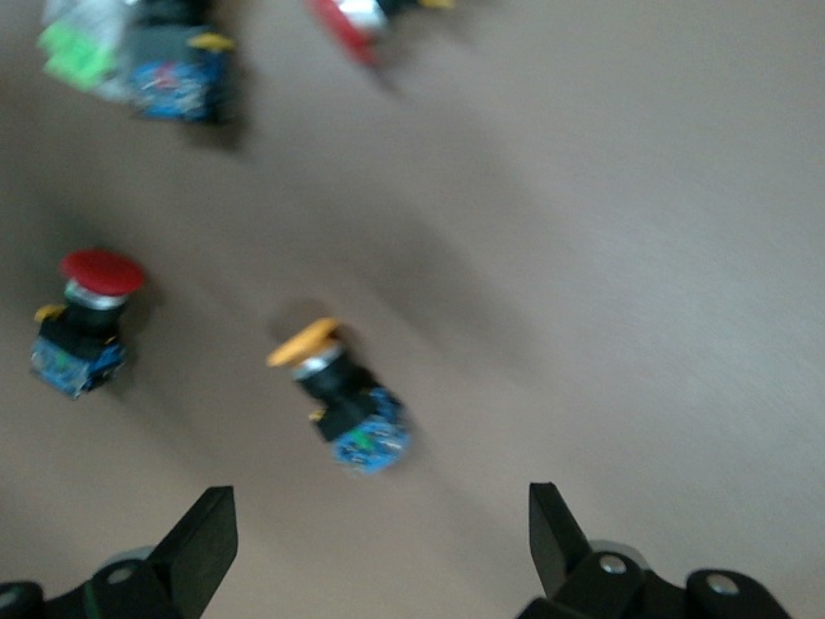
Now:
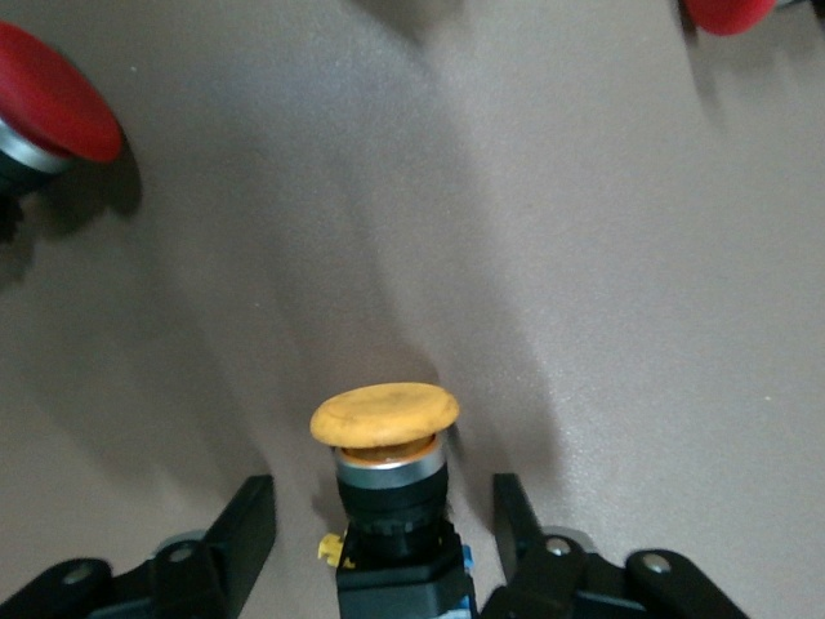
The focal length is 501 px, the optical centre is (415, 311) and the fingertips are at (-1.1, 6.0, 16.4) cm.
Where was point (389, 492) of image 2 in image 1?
[319, 373]
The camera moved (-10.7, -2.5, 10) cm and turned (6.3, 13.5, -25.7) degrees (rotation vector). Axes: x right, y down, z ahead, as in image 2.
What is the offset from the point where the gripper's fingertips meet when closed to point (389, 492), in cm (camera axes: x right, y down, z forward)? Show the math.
In image 1: (319, 373)
Lens distortion: small
Without the rotation = (319, 373) rotated by (-6.3, -13.5, 25.7) degrees = (157, 355)
Parallax in x = 157 − 389 = -232 px
Pixels from centre = 157 − 415 = -258 px
Depth = (focal length × move right − pixels from centre × move ahead) ÷ parallax = (501 × (-10.7) − (-258) × 10) ÷ (-232) = (-5360.7 − (-2580)) ÷ (-232) = -2780.7 ÷ (-232) = 12.0 cm
Right of the camera = (x − centre x) × depth ÷ focal length = (389 − 415) × 12.0 ÷ 501 = -0.6 cm
Down from the camera = (y − centre y) × depth ÷ focal length = (492 − 311) × 12.0 ÷ 501 = 4.3 cm
From the fingertips = (right, down, depth) − fingertips = (-0.6, 4.3, 12.0) − (-1.1, 6.0, 16.4) = (0.5, -1.7, -4.4) cm
Between the fingers? no
